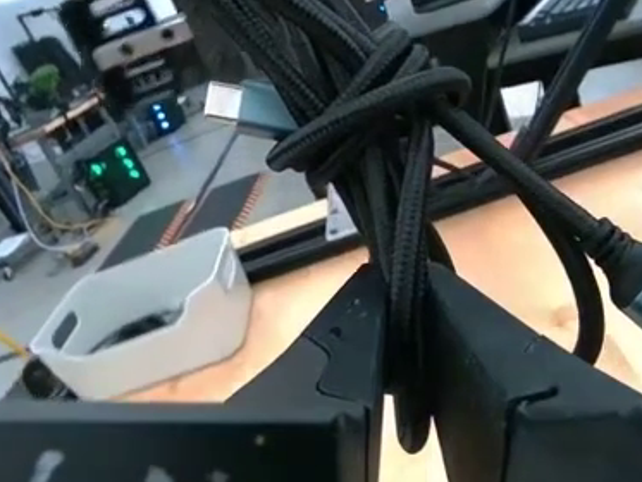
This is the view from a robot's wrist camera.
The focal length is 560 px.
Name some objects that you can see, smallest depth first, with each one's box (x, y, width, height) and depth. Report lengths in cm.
- white plastic bin: [31, 229, 220, 170], 62.4 cm
- green potted plant: [26, 64, 41, 48], 468.9 cm

